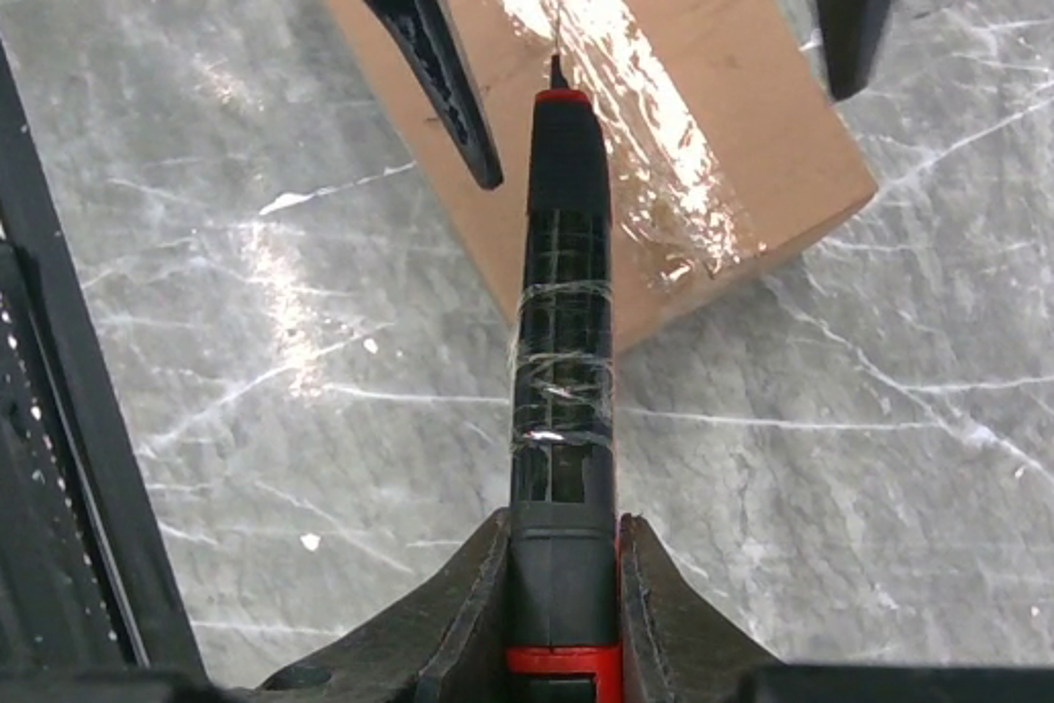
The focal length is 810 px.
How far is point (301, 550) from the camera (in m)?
0.419
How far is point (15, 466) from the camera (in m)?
0.410
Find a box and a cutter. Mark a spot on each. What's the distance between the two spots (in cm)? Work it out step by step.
Box: at (746, 90), depth ≈ 32.9 cm
Cutter: at (562, 356), depth ≈ 13.5 cm
Offset across the image ≈ 14.4 cm
Depth offset = 32.9 − 13.5 = 19.4 cm
Distance = √(offset across the image² + depth offset²) = √(14.4² + 19.4²) = 24.2 cm
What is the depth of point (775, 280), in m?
0.433
